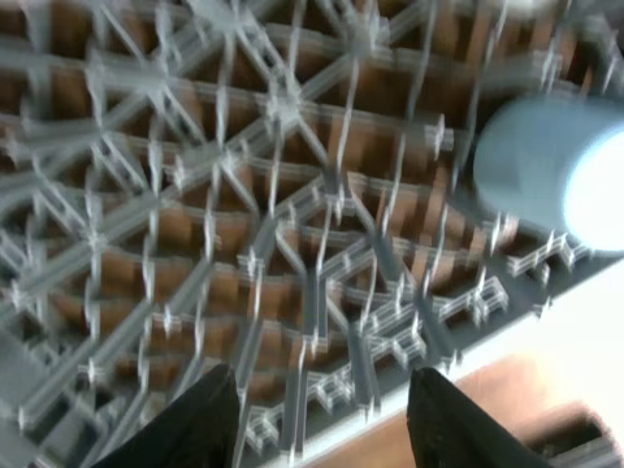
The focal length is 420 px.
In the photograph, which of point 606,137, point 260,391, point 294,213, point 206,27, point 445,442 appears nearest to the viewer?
point 445,442

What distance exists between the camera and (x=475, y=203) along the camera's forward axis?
0.265m

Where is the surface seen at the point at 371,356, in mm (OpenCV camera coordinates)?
(44, 91, 312)

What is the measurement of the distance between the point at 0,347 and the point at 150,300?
10.6 cm

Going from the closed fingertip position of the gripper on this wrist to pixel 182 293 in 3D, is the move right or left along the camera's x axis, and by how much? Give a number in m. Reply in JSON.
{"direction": "left", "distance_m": 0.083}

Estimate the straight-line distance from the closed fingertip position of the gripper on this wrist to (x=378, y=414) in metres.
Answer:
0.251

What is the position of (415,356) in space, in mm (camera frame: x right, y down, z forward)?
(77, 91, 311)

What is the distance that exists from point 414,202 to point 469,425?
0.763ft

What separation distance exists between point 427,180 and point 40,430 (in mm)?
313

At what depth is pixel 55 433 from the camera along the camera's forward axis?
299 mm

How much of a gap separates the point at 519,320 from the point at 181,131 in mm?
259

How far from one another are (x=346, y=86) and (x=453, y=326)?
18.6 cm

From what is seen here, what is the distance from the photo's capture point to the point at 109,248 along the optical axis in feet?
0.979

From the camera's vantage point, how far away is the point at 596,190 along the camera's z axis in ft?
0.584

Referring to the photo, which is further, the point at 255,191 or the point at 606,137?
the point at 255,191

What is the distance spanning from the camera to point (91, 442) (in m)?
0.321

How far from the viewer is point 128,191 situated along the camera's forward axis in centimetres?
28.6

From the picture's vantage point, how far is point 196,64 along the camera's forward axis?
10.17 inches

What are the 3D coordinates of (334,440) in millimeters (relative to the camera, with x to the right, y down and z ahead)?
(18, 159, 324)

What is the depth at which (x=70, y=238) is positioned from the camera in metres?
0.296

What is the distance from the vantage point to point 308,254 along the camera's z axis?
0.298 m

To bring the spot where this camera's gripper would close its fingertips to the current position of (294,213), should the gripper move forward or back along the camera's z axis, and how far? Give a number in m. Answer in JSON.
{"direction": "forward", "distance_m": 0.195}

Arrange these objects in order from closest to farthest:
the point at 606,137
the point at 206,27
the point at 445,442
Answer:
the point at 445,442 < the point at 606,137 < the point at 206,27

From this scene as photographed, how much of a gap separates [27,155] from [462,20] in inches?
11.28

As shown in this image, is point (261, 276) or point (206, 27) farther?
point (261, 276)

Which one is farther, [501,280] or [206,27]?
[501,280]

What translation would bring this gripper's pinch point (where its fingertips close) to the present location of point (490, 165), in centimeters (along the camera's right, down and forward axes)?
(10.1, -7.4, 14.5)
